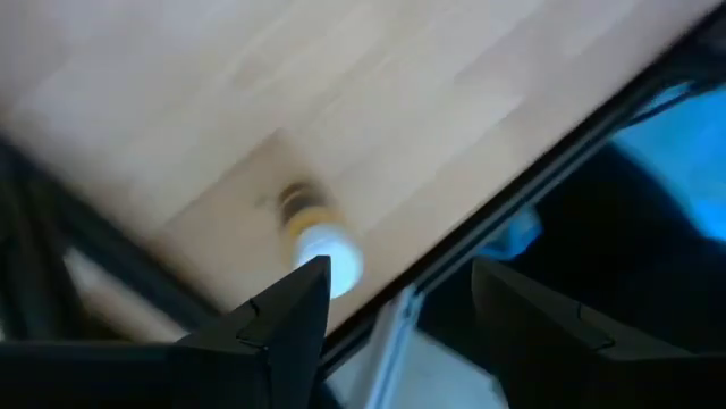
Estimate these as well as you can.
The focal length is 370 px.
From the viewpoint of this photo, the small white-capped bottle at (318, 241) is 15.8 cm away.
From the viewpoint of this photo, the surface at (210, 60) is 20.7 cm away.
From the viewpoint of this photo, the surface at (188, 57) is 20.4 cm away.
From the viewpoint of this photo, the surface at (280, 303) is 7.3 cm away.
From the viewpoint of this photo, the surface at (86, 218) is 20.0 cm away.
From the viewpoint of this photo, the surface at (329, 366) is 28.9 cm away.
